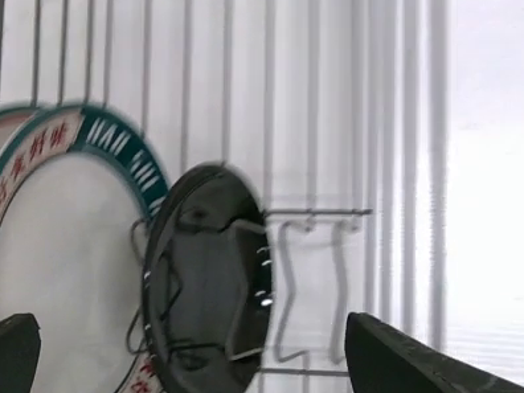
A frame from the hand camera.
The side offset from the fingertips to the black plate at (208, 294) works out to 0.7 cm right.
